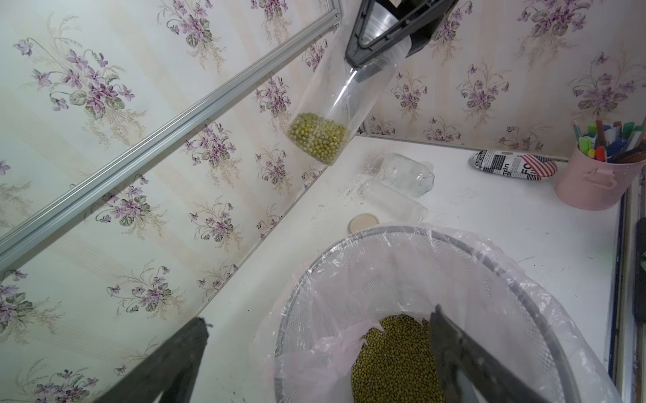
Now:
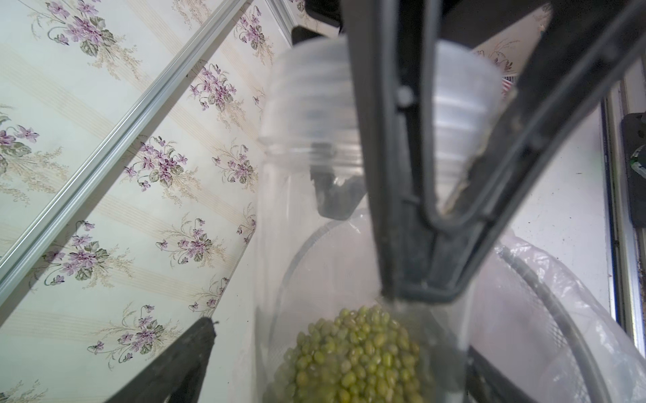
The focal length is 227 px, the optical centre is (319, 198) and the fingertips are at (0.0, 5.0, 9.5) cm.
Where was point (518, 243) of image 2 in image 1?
[526, 280]
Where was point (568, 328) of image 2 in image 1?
[557, 352]
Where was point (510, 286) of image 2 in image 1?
[514, 314]
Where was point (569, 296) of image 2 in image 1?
[562, 327]
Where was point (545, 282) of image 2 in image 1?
[544, 314]
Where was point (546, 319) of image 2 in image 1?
[540, 346]
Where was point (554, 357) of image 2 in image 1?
[542, 375]
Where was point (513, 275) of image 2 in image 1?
[519, 306]
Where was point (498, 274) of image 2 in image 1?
[505, 303]
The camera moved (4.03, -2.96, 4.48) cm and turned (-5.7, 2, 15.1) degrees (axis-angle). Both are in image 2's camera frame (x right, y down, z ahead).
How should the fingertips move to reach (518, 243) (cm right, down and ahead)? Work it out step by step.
In image 1: (526, 280)
Lens distortion: small, but non-square pixels can throw off triangulation
Depth ≈ 15.1 cm
Right of the camera ≈ 13.3 cm
Down from the camera ≈ 2.8 cm
From the fingertips = (right, down, depth) - fingertips = (13.3, 2.8, 15.1) - (0.0, 5.0, 9.5) = (13.3, -2.2, 5.6) cm
Between the fingers? no
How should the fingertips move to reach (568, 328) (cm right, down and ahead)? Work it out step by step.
In image 1: (557, 352)
Lens distortion: small
Corrected for the turn = (557, 352) rotated by (5.7, -2, -15.1) degrees = (557, 257)
Parallax in y = 257 - 328 = -71 px
Pixels from centre = 257 - 198 = 59 px
Depth = (focal length · move down - pixels from centre · move ahead) / parallax = (227 · (-2.96) - 59 · 4.48) / (-71) = (-671.92 - 264.32) / (-71) = -936.24 / (-71) = 13.2 cm
Right of the camera ≈ 14.5 cm
Down from the camera ≈ 7.1 cm
From the fingertips = (right, down, depth) - fingertips = (14.5, 7.1, 13.2) - (0.0, 5.0, 9.5) = (14.5, 2.1, 3.7) cm
Between the fingers? no
